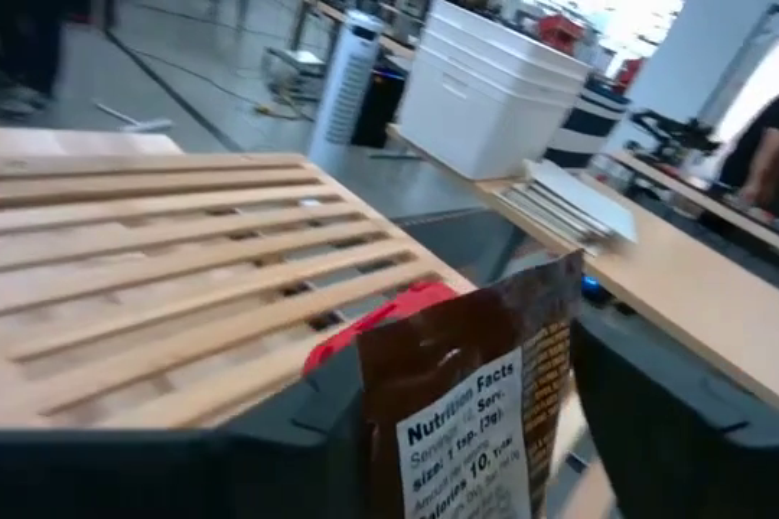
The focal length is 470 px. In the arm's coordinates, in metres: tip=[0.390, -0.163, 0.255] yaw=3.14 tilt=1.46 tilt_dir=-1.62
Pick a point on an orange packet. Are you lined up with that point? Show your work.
Orange packet: pixel (472, 411)
Where the gripper would land if it went straight down: (488, 341)
Error right in the picture ≈ -0.002 m
Error up in the picture ≈ -0.015 m
Picture right, in the arm's axes = (cos(yaw), sin(yaw)) = (cos(3.14), sin(3.14)) = (-1.000, 0.002)
Picture up, in the arm's axes = (-sin(yaw), cos(yaw)) = (-0.002, -1.000)
Move = error right × picture right + error up × picture up = -0.002 × (-1.000, 0.002) + (-0.015) × (-0.002, -1.000) = (0.002, 0.015) m
New position = tip + move = (0.390, -0.163) + (0.002, 0.015) = (0.392, -0.148) m
Length of the move = √(0.002² + 0.015²) = 0.015 m
Lined up (within 0.02 m)? 0.015 < 0.02, so yes
